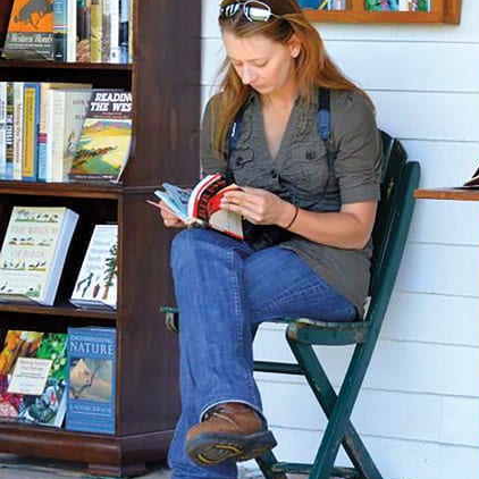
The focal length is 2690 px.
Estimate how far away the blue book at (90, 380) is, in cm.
826.5
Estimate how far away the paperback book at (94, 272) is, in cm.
834.1
